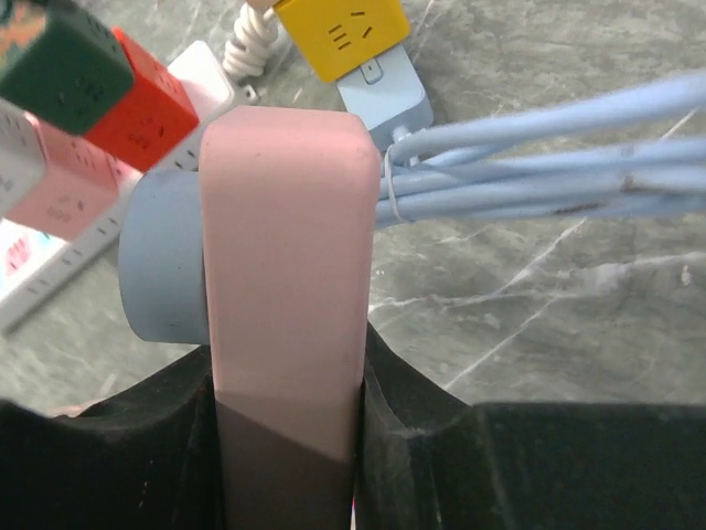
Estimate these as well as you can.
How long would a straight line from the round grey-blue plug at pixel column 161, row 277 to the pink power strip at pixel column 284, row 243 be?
2.5 centimeters
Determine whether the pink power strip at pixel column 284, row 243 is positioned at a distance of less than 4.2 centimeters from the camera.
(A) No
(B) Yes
A
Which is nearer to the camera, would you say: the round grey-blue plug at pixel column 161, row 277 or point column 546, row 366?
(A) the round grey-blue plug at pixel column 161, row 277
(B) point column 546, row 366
A
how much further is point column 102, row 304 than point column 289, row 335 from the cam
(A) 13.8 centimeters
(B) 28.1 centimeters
B
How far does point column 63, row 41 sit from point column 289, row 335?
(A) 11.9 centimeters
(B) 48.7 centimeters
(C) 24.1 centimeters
C
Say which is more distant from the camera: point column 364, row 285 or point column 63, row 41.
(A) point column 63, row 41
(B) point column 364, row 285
A
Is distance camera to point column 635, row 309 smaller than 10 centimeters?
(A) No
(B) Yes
A
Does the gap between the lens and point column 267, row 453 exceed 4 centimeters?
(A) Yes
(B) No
A
